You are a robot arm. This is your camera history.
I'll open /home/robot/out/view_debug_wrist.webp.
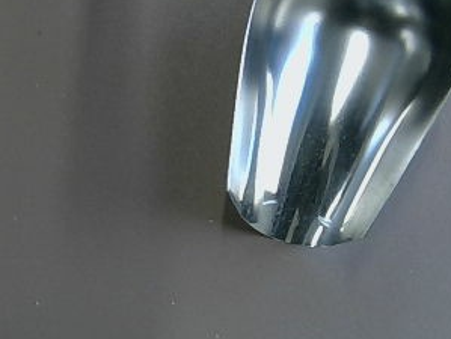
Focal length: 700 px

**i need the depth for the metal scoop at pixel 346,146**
33.3 cm

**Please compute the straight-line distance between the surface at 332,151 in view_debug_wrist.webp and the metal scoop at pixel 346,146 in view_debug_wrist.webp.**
0.6 cm

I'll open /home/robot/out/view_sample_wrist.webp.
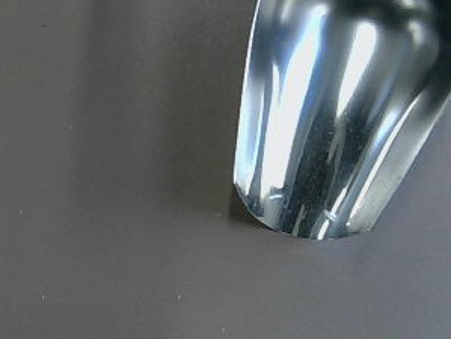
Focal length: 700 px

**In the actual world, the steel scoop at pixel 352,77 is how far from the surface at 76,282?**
16.5 cm

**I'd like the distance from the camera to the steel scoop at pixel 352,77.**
33.5 cm

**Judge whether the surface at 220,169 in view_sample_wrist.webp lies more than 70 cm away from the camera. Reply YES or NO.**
NO

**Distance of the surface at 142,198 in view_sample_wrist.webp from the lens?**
34.5 cm

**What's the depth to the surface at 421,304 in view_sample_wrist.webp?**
34.0 cm

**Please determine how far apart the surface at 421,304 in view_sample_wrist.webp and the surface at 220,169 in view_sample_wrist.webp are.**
11.6 cm

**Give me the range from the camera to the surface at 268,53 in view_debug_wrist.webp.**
33.1 cm

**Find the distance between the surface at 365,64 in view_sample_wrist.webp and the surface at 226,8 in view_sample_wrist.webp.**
7.7 cm

